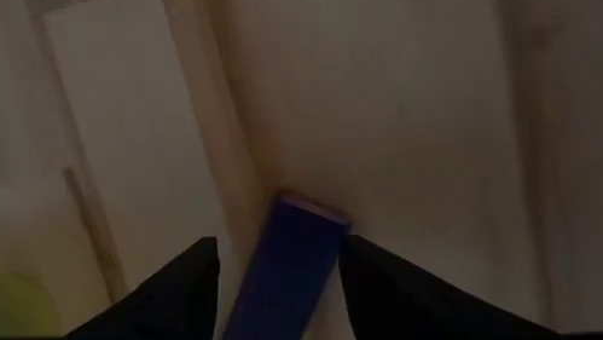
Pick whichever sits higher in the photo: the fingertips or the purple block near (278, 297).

In the photo, the fingertips appear higher than the purple block near (278, 297).

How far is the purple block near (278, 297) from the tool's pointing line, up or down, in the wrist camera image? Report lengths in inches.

Jog 0.8 in down.

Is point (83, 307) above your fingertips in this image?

No.

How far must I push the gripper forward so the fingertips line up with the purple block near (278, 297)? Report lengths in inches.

Roughly 0.4 in ahead of the tips.

